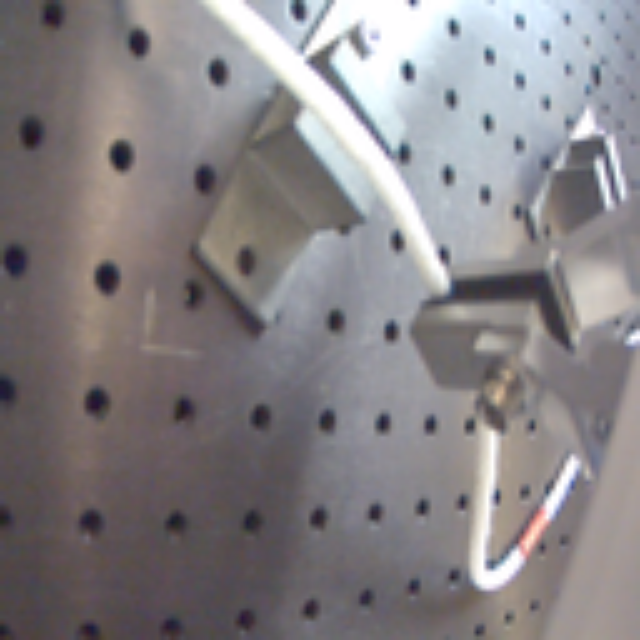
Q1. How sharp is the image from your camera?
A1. The image is rather blurry and low in detail.

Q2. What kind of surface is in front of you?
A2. It is a grey metal board with a regular grid of holes.

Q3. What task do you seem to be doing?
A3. Possibly handling or routing a white cable.

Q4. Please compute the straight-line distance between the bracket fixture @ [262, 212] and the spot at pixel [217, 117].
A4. 2.5 cm

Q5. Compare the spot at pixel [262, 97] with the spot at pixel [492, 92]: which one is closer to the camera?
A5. the spot at pixel [262, 97]

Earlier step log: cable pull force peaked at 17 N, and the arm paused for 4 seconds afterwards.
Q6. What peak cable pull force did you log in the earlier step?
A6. 17 N

